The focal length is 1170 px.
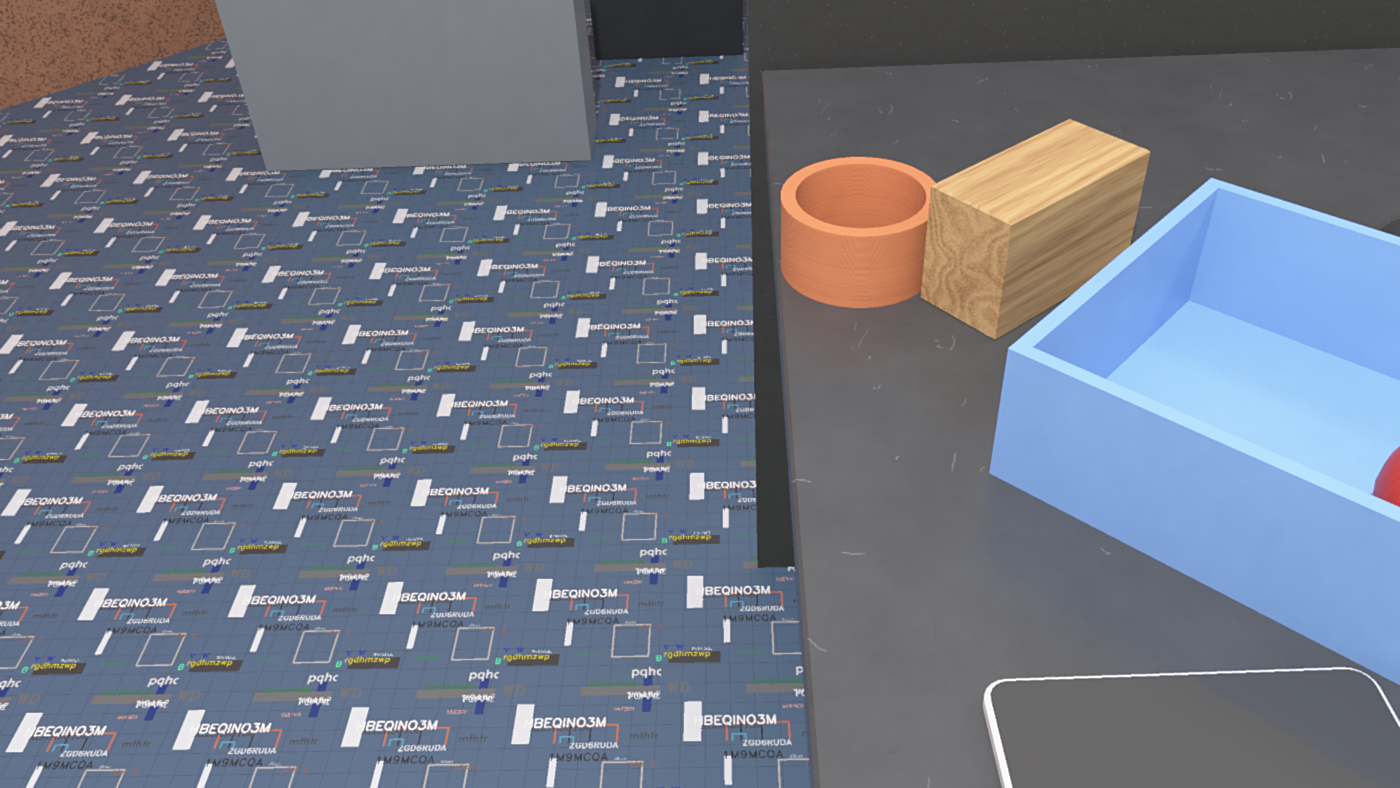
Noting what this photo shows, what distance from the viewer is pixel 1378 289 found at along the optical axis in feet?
1.93

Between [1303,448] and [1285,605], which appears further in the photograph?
[1303,448]

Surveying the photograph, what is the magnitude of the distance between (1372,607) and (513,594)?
3.298ft

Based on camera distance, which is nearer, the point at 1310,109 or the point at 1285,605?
the point at 1285,605

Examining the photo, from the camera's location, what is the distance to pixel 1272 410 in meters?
0.59

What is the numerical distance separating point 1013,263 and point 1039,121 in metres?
0.28

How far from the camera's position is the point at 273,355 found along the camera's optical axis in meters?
1.71

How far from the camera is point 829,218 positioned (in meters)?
0.73

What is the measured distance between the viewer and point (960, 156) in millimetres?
816

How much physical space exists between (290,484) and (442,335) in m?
0.34

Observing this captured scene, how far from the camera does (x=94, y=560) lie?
4.592 ft

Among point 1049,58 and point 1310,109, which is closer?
point 1310,109

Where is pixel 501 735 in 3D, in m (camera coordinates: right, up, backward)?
(-0.200, -0.345, -1.183)

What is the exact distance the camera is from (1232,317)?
0.65 m

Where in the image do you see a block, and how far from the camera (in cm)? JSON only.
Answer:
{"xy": [1030, 225], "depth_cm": 61.3}

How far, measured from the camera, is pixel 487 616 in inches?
51.40

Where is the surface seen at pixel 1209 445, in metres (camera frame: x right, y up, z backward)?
(0.204, -0.021, -0.469)

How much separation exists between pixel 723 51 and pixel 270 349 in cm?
120.9
